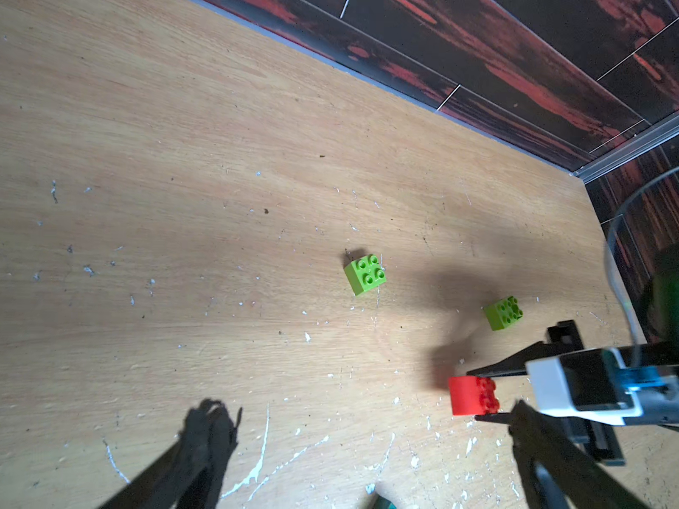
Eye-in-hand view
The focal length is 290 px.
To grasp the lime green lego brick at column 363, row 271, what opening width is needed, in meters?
0.036m
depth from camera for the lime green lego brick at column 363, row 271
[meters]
0.296m
